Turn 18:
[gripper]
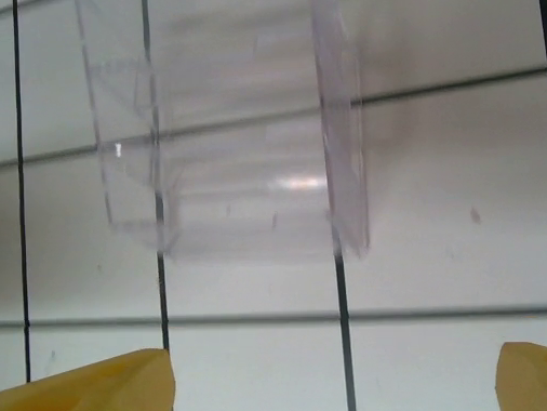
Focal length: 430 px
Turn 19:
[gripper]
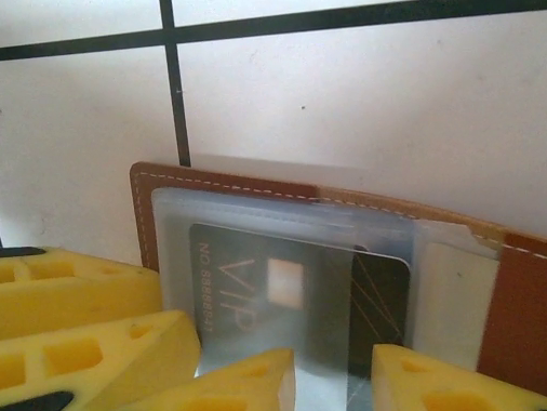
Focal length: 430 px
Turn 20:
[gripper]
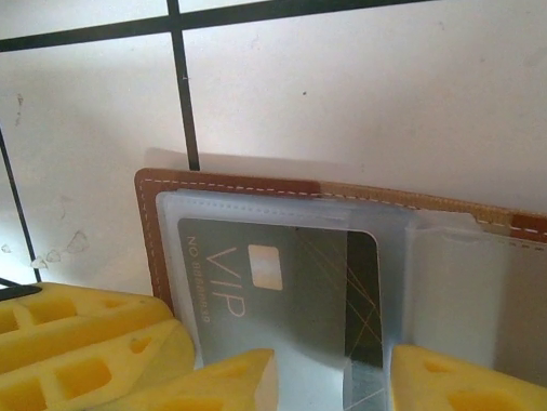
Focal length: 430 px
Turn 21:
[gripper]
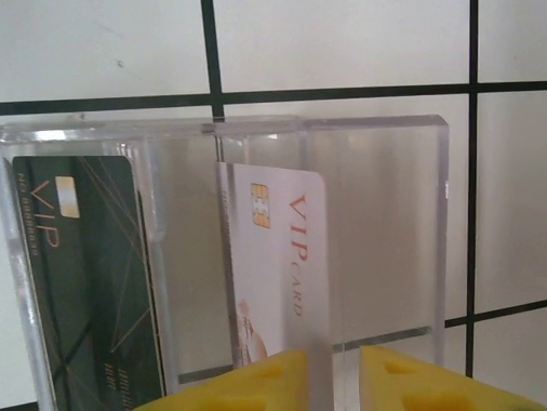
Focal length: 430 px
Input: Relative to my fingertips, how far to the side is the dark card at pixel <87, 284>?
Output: Compared with the fingertips, the dark card at pixel <87, 284> sits off to the side by 6.7 cm left.
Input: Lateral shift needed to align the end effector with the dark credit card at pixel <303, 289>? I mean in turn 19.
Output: The sideways correction needed to align the end effector with the dark credit card at pixel <303, 289> is 0.7 cm left.
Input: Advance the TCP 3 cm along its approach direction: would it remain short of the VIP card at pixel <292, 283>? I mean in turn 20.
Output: no
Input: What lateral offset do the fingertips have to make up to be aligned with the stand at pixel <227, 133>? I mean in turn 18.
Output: The left/right gap between the gripper fingers and the stand at pixel <227, 133> measures 5.3 cm left.
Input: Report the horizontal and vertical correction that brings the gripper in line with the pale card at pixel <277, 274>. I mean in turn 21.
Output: To center the pale card at pixel <277, 274> on the tool axis, the gripper moves 1.3 cm left and 1.3 cm up.
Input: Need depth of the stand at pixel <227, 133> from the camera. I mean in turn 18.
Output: The photo places the stand at pixel <227, 133> at a depth of 22.1 cm.
